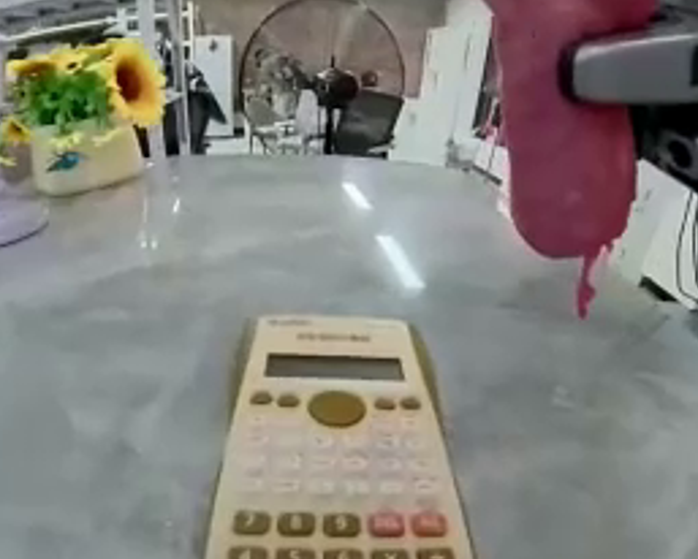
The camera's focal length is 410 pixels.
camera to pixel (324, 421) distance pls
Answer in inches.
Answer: About 5.3 in.
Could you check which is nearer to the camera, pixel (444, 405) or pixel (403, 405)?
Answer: Pixel (403, 405).
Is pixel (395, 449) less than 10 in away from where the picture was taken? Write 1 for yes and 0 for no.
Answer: 1
